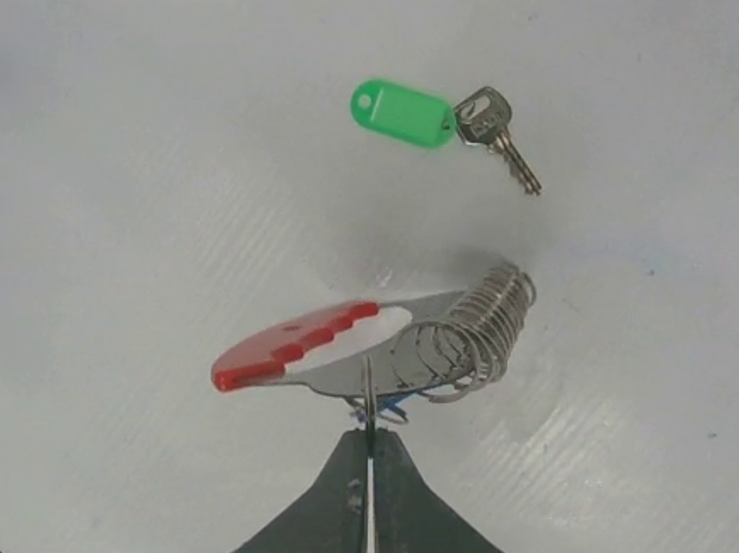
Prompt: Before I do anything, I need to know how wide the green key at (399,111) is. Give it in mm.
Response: Maybe 21 millimetres.

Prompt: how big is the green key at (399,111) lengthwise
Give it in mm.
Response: Roughly 48 millimetres.

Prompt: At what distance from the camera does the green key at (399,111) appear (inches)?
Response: Maybe 11.6 inches.

